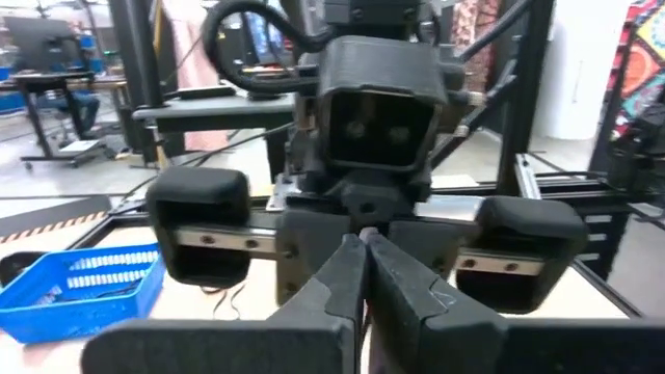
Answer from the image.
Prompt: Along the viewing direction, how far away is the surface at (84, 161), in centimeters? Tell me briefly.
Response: The z-distance from the camera to the surface at (84, 161) is 377.0 centimeters.

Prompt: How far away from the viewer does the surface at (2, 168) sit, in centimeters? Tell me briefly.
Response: The z-distance from the camera to the surface at (2, 168) is 358.7 centimeters.

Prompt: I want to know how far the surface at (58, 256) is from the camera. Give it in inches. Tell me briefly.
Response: The camera sees the surface at (58, 256) at a depth of 17.0 inches.

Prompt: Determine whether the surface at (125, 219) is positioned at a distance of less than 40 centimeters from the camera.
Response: No

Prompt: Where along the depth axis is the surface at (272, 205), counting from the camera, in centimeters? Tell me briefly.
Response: Relative to the camera, the surface at (272, 205) sits at a depth of 61.8 centimeters.

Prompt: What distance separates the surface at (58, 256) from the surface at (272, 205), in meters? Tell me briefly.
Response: The surface at (58, 256) and the surface at (272, 205) sit about 0.313 meters from each other.

